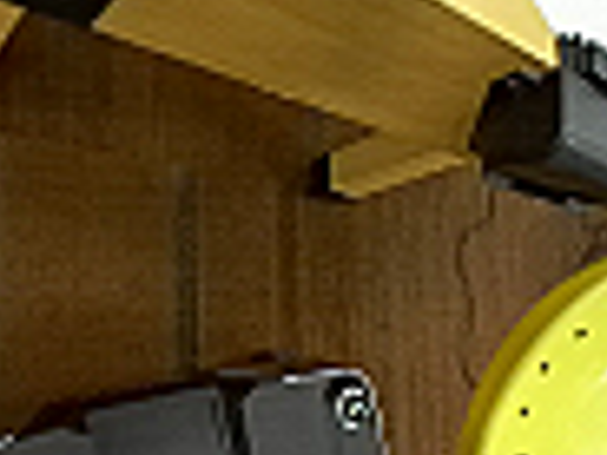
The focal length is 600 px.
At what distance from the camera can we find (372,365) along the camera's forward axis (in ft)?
4.142

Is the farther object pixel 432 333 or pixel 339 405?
pixel 432 333

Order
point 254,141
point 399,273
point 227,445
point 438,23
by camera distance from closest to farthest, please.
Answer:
1. point 438,23
2. point 227,445
3. point 254,141
4. point 399,273

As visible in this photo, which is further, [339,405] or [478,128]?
[339,405]

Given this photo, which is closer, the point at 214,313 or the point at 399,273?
the point at 214,313

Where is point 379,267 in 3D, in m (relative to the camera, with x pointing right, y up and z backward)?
(0.169, -0.088, -1.314)

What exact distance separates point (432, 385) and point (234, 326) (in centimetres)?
53.4

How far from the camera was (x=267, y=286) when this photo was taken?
1142 mm

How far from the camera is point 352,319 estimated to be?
124.9 cm

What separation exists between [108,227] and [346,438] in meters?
0.498

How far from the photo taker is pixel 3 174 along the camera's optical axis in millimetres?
913

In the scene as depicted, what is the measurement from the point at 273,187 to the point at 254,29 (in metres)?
0.859

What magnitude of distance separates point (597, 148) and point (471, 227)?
1.194 m

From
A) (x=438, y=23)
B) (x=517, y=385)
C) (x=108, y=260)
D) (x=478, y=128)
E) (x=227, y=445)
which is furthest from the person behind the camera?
(x=108, y=260)

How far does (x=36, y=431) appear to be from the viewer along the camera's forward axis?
664 mm

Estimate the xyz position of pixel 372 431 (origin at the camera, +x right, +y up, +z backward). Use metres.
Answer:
(0.105, -0.308, -0.888)

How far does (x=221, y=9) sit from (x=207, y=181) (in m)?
0.806

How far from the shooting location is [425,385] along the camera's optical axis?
4.421ft

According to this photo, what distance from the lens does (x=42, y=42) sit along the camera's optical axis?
3.186 feet

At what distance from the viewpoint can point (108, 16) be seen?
319mm

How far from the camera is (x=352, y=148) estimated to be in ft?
3.691

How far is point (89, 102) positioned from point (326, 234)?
1.669 feet

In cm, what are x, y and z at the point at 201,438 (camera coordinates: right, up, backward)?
(-13.0, -27.2, -77.8)
